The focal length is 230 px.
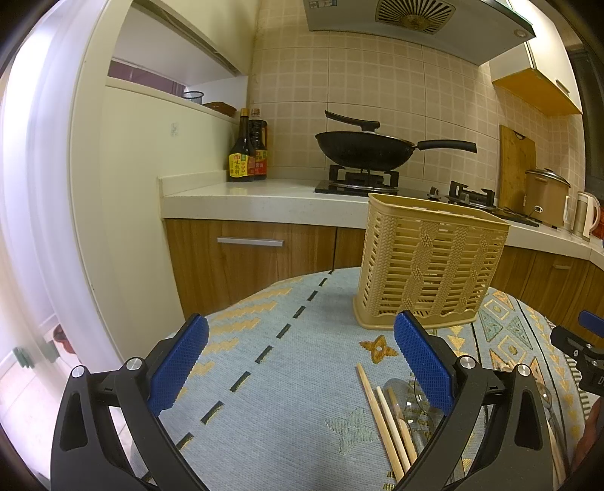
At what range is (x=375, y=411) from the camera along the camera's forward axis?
152 mm

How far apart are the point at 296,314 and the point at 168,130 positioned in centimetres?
50.9

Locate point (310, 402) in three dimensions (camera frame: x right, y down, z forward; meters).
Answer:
(0.008, 0.127, 0.164)

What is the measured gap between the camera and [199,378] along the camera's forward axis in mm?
174

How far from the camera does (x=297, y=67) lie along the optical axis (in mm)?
808

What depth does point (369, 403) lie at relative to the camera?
6.32 inches

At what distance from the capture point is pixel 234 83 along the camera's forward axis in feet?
2.73

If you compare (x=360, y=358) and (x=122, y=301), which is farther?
(x=122, y=301)

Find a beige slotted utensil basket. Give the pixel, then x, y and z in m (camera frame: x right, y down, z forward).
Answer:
(428, 270), at (0.136, 0.022, 0.222)

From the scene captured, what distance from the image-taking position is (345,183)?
0.67m

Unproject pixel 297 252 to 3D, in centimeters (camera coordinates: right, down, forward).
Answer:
(-0.8, 0.3, 47.3)

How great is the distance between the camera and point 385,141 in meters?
0.53

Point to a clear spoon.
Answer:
[399, 393]

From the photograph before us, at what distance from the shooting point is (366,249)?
0.861 feet

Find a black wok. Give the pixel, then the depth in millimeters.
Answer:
[364, 149], 571 millimeters

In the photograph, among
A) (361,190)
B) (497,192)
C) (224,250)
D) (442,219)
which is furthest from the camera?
(497,192)

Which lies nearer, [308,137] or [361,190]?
[361,190]

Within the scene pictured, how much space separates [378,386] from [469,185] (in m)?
1.12

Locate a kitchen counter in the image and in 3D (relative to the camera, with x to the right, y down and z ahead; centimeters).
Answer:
(264, 196), at (-7.2, -10.2, 43.1)

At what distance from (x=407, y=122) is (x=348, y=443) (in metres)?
1.10

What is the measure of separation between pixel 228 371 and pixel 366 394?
0.13 meters
